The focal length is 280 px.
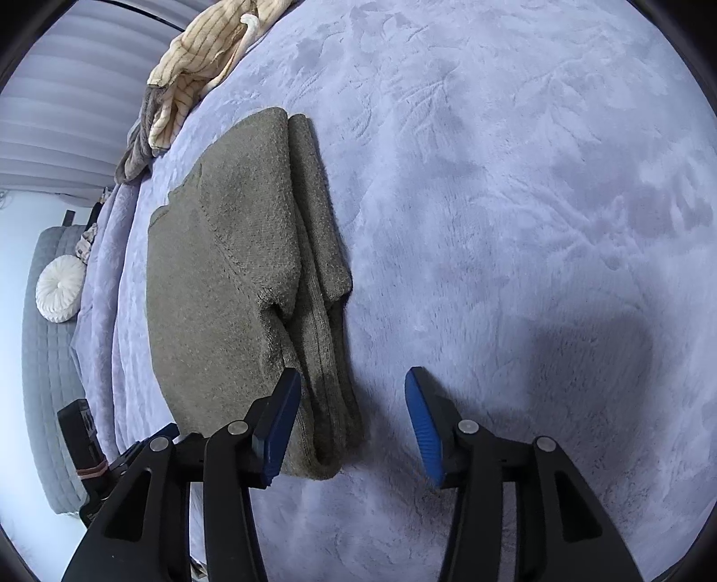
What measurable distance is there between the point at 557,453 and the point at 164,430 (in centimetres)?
37.8

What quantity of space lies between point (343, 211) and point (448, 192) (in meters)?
0.064

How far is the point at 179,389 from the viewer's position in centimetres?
18.9

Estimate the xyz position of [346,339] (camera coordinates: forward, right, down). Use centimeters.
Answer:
(14.8, -0.3, 1.9)

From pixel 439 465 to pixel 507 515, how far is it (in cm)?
7.0

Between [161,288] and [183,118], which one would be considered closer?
[161,288]

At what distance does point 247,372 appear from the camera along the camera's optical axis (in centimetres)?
15.1

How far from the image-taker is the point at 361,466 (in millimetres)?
132

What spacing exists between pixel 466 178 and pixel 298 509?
0.232 metres

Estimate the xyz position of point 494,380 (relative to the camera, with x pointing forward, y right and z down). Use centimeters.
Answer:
(10.2, 6.0, 3.2)

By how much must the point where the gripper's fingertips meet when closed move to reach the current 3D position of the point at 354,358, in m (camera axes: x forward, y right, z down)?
(0.014, 0.000, -0.008)

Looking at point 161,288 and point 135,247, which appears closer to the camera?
point 161,288

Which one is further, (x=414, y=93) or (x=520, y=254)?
(x=414, y=93)

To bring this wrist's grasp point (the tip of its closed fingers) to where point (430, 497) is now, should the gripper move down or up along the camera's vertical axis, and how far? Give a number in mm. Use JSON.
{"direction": "down", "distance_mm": 58}

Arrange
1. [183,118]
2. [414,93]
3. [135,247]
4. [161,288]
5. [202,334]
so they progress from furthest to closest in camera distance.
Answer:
[135,247] > [183,118] > [161,288] > [202,334] > [414,93]

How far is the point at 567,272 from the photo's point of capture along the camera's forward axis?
0.085 m

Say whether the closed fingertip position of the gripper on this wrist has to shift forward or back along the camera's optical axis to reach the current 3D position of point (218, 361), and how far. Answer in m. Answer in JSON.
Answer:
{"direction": "forward", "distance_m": 0.035}

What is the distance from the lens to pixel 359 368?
0.464 feet

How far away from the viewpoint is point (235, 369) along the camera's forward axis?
155mm

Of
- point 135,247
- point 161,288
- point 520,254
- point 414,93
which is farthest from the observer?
point 135,247

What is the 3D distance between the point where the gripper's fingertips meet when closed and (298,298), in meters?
0.052

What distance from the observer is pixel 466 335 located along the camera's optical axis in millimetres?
111

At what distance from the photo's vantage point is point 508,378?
98 millimetres

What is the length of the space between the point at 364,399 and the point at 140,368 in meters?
0.470

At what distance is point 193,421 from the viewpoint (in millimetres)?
183

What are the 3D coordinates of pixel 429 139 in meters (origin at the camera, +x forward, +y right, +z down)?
(0.124, 0.042, -0.088)

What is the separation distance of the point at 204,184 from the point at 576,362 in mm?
269
